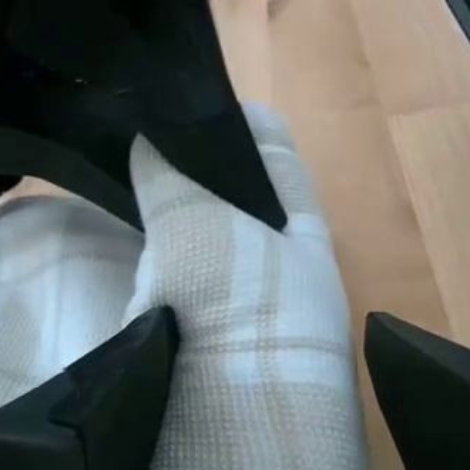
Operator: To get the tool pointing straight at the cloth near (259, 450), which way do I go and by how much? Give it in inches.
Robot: Left by 0.1 inches; down by 0.5 inches
